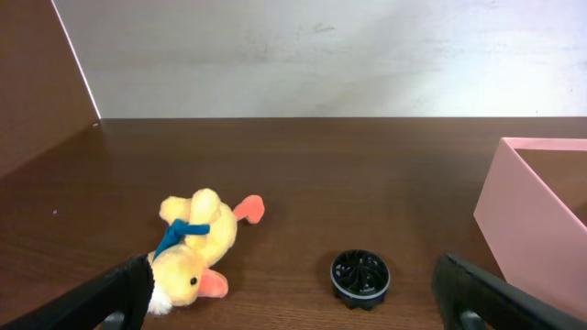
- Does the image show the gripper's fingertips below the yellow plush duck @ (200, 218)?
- yes
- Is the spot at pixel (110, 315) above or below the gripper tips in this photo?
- below
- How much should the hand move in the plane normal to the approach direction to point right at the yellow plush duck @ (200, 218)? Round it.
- 0.09 m to the left and 0.09 m down
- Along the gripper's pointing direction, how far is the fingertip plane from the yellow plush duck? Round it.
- 0.16 m
